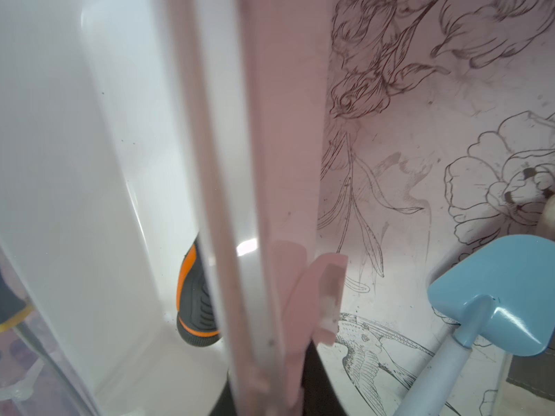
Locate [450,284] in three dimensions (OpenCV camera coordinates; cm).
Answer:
(14.0, 5.8, 19.1)

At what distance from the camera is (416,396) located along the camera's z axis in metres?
0.21

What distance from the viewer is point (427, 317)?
214mm

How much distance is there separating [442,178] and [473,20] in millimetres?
106

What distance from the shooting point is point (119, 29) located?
0.12 metres

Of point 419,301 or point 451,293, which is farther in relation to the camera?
point 419,301

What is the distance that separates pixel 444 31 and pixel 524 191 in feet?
0.41

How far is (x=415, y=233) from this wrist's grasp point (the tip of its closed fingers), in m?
0.17

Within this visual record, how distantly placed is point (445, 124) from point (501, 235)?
3.48 inches

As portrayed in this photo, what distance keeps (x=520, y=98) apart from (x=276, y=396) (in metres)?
0.23

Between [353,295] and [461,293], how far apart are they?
3.62 inches

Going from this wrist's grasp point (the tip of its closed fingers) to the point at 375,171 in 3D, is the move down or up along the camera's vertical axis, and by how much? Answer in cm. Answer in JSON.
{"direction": "up", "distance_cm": 8.1}

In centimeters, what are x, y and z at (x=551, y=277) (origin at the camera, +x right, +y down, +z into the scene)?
(17.7, 4.2, 15.3)

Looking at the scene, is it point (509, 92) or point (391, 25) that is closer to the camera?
point (509, 92)

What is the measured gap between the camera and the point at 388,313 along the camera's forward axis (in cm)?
23.2

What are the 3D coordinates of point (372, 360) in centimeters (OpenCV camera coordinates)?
(10.0, 15.0, 24.9)

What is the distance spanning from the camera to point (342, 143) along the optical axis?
0.23 m

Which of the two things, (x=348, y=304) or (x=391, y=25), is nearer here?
(x=391, y=25)

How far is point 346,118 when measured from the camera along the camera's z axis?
22.1 centimetres

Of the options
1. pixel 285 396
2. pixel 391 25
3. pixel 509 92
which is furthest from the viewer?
pixel 391 25

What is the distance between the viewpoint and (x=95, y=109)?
0.490ft

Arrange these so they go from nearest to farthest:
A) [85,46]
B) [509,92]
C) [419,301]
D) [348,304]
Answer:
[85,46], [509,92], [419,301], [348,304]

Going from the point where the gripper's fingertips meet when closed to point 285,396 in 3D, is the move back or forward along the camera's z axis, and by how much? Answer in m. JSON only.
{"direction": "back", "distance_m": 0.029}

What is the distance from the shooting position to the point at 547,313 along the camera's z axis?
6.35 inches

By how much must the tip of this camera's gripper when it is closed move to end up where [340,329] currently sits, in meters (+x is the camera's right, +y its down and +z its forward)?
(0.070, 0.077, 0.167)

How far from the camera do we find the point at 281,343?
0.253 ft

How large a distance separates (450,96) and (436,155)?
0.04 metres
